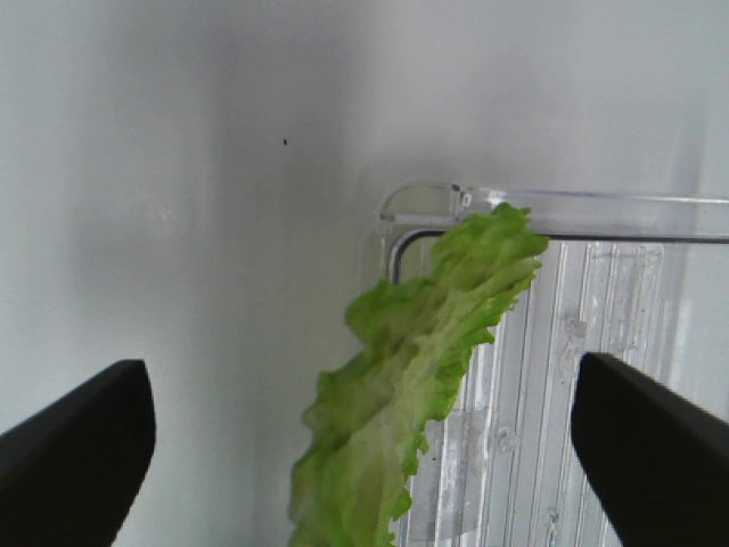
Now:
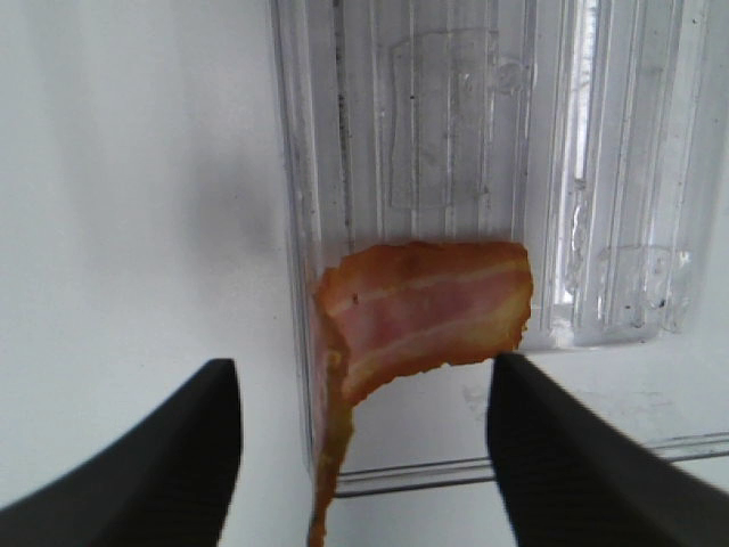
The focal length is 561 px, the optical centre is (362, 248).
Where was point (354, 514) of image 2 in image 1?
out of view
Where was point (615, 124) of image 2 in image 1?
[578, 473]
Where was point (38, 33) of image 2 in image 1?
hidden
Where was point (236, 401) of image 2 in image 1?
on the gripper
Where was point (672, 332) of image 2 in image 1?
out of view
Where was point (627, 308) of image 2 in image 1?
out of view
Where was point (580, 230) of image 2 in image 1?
out of view
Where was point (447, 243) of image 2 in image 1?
out of view
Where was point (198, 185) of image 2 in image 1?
[261, 529]
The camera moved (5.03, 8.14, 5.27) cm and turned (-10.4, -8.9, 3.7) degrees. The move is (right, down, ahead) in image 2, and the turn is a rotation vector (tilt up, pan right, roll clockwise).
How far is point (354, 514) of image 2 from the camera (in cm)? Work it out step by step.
In image 1: out of view, so can't triangulate
Estimated depth ≈ 21.0 cm
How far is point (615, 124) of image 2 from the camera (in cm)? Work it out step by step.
In image 1: (578, 473)
Lens distortion: small
Without the rotation = (578, 473) rotated by (10.4, 8.9, -3.7) degrees = (682, 357)
Parallax in y = 357 - 124 = 233 px
Pixels from centre = 357 - 248 = 109 px
Depth = (focal length * move down - pixels from centre * move ahead) / parallax = (561 * 8.14 - 109 * 5.27) / 233 = (4566.54 - 574.43) / 233 = 3992.11 / 233 = 17.1 cm
